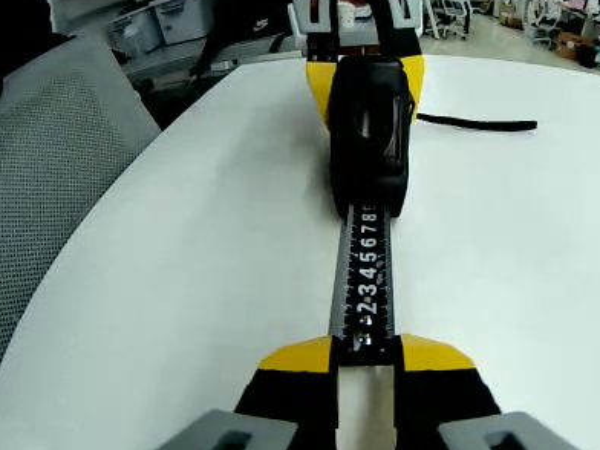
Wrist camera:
Question: Let me know the depth of the blade at (x=366, y=268). Roughly is fine.
Answer: Roughly 15 cm.

Question: What depth does the camera see pixel (x=228, y=248) at? Roughly is fine.
Answer: Roughly 20 cm.

Question: Tell me the distance between the camera and the case at (x=374, y=135). Roughly is fine.
Answer: Roughly 16 cm.

Question: Pixel (x=297, y=0) is how far from the case at (x=374, y=135)? Roughly is fine.
Answer: Roughly 12 cm.

